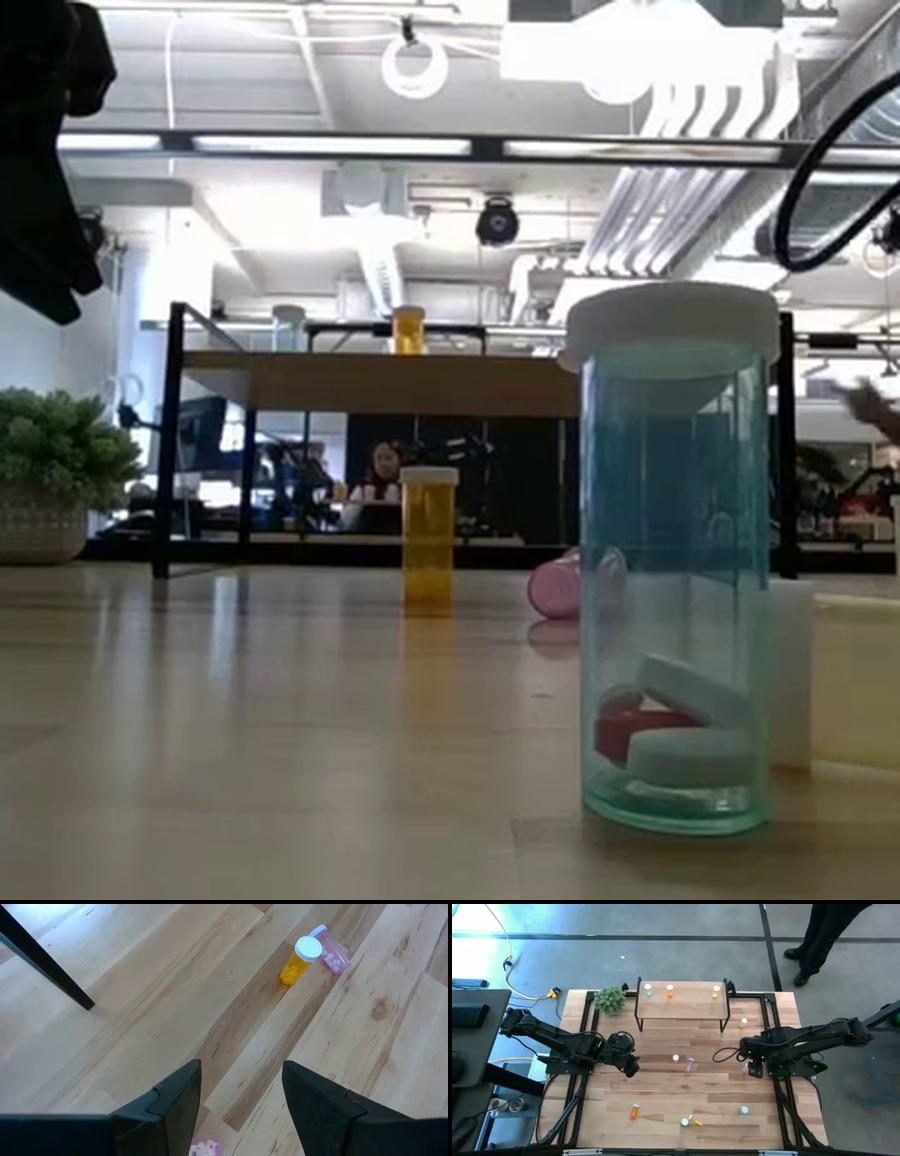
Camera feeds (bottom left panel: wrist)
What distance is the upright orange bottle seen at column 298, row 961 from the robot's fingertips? 17.5cm
